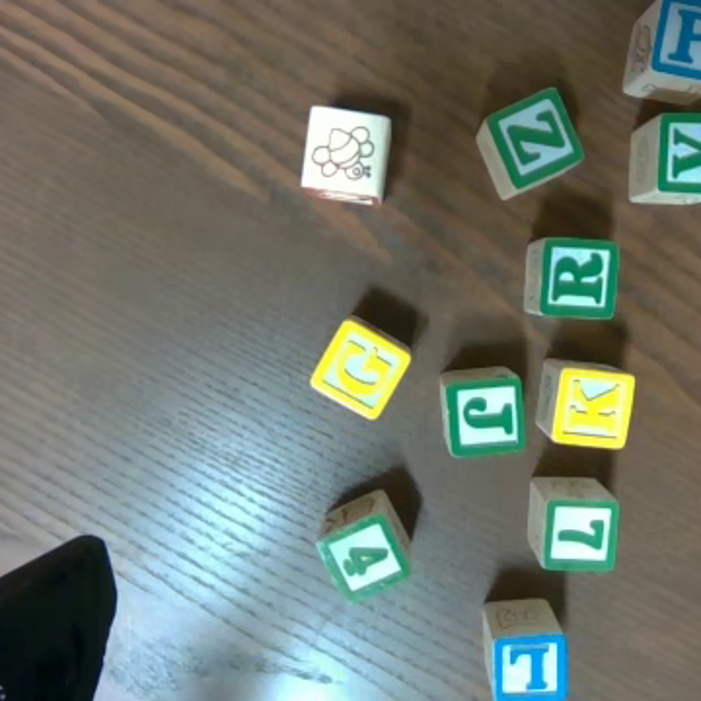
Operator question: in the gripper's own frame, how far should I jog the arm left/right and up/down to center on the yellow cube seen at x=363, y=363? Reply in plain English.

It's 0.7 in left and 1.6 in down in the gripper's frame.

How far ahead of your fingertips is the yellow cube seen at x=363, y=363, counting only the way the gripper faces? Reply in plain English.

It's 5.8 in.

